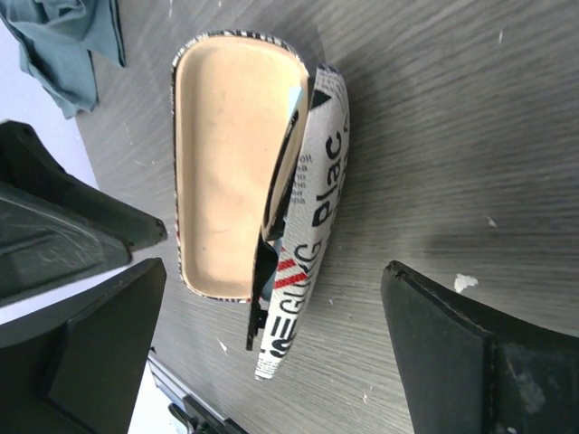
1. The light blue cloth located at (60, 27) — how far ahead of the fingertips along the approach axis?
29.5 cm.
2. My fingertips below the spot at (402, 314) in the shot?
No.
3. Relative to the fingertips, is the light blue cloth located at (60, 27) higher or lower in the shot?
Higher.
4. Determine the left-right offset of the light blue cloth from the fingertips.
20.2 cm to the left.
